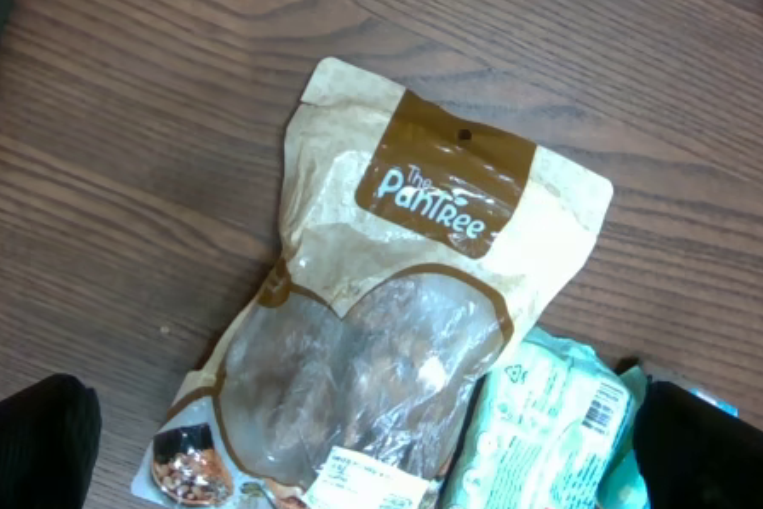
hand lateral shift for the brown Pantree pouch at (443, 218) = Right: 39 mm
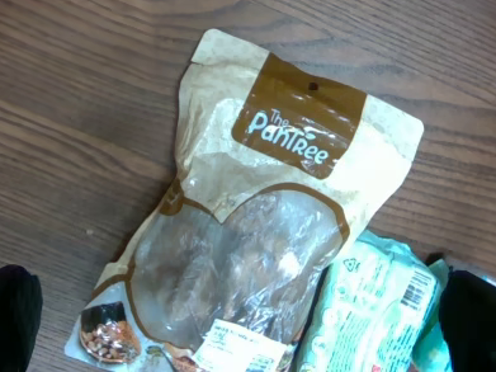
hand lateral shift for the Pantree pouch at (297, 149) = Right: 39 mm
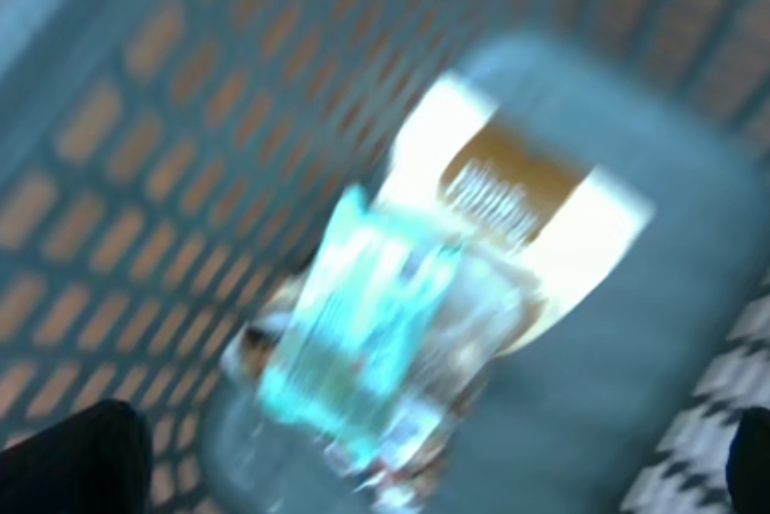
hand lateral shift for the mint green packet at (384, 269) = Left: 27 mm
